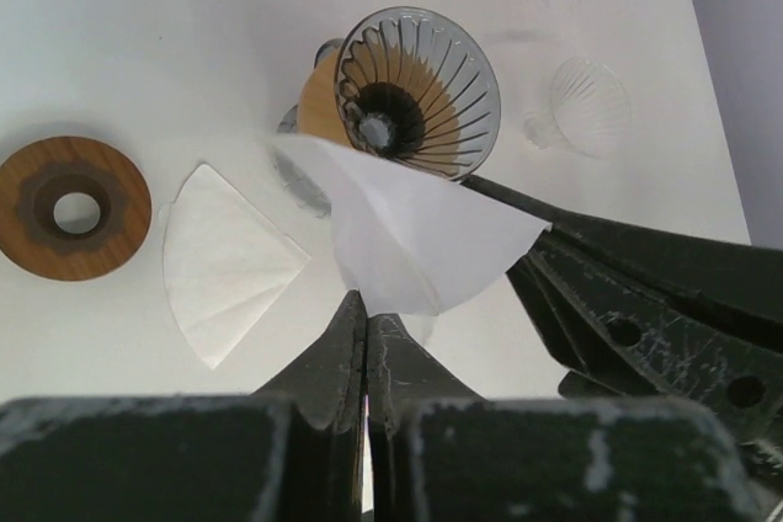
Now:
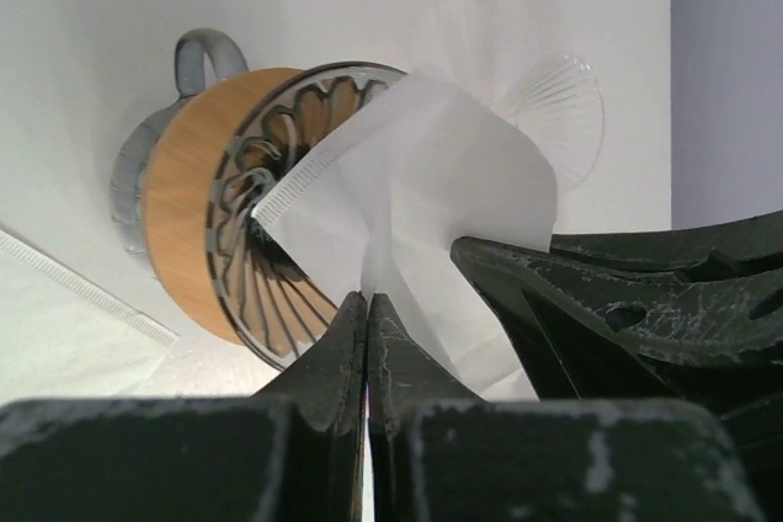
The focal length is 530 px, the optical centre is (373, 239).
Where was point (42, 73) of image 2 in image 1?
[239, 81]
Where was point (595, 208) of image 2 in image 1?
[656, 208]
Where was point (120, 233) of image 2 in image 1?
[276, 179]
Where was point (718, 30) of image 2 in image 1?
[753, 61]
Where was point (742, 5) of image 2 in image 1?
[768, 37]
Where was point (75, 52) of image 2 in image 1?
[257, 71]
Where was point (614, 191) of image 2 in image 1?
[674, 195]
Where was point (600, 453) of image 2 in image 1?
on the gripper
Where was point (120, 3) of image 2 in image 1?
[283, 44]
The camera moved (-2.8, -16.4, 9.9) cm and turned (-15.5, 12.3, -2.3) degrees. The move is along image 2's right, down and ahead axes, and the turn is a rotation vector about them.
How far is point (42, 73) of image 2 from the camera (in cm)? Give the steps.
Same point in image 1: (239, 81)
Lens distortion: small
Without the rotation = (239, 81) rotated by (15.5, -12.3, 2.3) degrees = (90, -127)
Disparity in y = -127 - 73 = -200 px
Pixels from centre = -127 - 239 = -366 px
Depth = (focal length * move down - pixels from centre * move ahead) / disparity = (530 * (-16.4) - (-366) * 9.9) / (-200) = (-8692 - (-3623.4)) / (-200) = -5068.6 / (-200) = 25.3 cm
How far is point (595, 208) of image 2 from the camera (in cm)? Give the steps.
Same point in image 1: (656, 208)
Lens distortion: small
Without the rotation = (656, 208) rotated by (15.5, -12.3, 2.3) degrees = (536, 76)
Disparity in y = 76 - 208 = -132 px
Pixels from centre = 76 - 239 = -163 px
Depth = (focal length * move down - pixels from centre * move ahead) / disparity = (530 * (-16.4) - (-163) * 9.9) / (-132) = (-8692 - (-1613.7)) / (-132) = -7078.3 / (-132) = 53.6 cm
